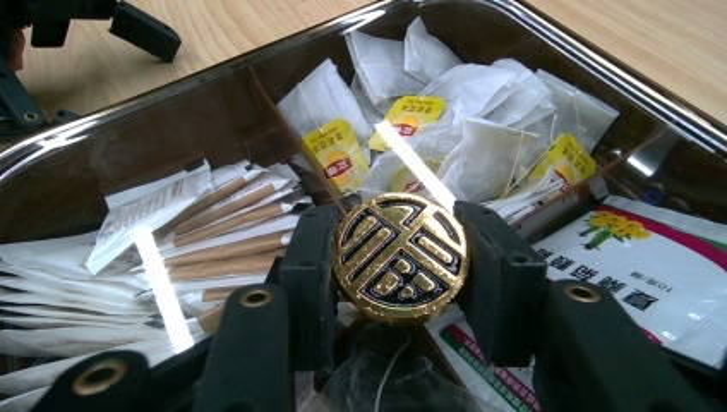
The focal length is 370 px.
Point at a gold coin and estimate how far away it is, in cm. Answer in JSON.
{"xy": [400, 260], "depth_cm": 8.6}
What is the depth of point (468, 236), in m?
0.087
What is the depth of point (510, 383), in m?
0.112
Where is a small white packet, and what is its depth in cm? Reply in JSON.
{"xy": [431, 59], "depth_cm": 18.7}
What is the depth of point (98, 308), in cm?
12.1
